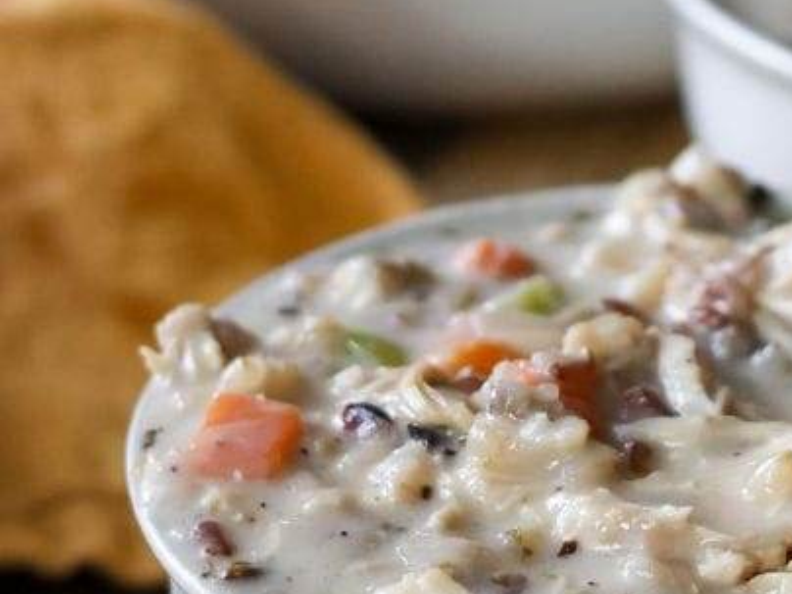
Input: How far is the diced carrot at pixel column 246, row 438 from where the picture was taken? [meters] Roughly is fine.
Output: The depth at the diced carrot at pixel column 246, row 438 is 0.52 metres.
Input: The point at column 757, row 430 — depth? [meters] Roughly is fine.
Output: Relative to the camera, the point at column 757, row 430 sits at a depth of 0.53 metres.
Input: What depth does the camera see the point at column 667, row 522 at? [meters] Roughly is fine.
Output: The depth of the point at column 667, row 522 is 0.51 metres.
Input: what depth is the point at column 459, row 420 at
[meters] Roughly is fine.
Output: The distance from the camera to the point at column 459, row 420 is 0.53 metres.
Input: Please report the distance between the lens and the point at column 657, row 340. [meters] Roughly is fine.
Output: The point at column 657, row 340 lies at roughly 0.55 metres from the camera.
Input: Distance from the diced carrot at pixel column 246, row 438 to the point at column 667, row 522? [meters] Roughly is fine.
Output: Straight-line distance, the point at column 667, row 522 to the diced carrot at pixel column 246, row 438: 0.05 metres.
